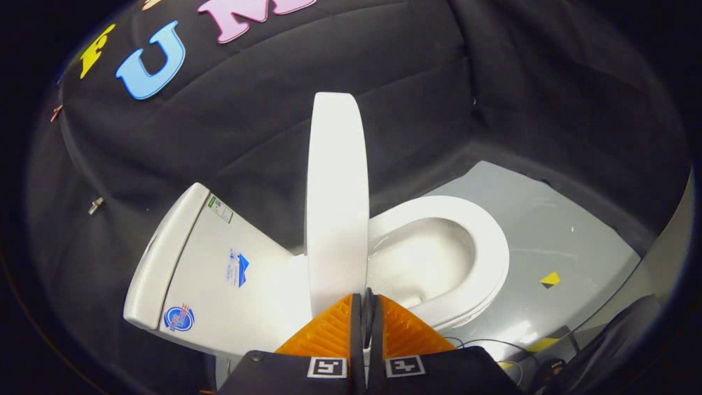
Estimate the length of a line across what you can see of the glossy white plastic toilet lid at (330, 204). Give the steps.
Physical span: about 3.5 cm
Edges: (306, 204), (368, 205)
Span in pixels = sqrt((368 - 306)^2 + (205 - 204)^2) = 62 px
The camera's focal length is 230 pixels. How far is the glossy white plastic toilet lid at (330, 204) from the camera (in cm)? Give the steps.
Depth = focal length * physical span / span in pixels = 230 * 3.5 / 62 = 13.0 cm
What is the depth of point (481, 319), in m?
0.563
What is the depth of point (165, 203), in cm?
71.2
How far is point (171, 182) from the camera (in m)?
0.676
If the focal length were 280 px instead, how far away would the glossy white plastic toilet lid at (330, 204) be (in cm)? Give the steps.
Depth = focal length * physical span / span in pixels = 280 * 3.5 / 62 = 15.8 cm
